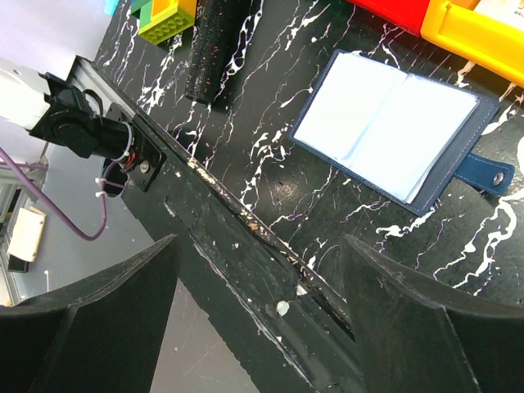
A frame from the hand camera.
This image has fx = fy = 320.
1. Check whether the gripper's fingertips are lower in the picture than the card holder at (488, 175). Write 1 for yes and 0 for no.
1.
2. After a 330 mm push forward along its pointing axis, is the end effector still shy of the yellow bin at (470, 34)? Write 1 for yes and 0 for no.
0
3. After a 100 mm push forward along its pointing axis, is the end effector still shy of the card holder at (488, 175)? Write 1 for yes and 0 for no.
0
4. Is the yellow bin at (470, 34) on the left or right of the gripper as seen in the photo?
Right.
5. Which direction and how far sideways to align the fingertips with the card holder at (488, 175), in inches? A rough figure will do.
6 in to the right.
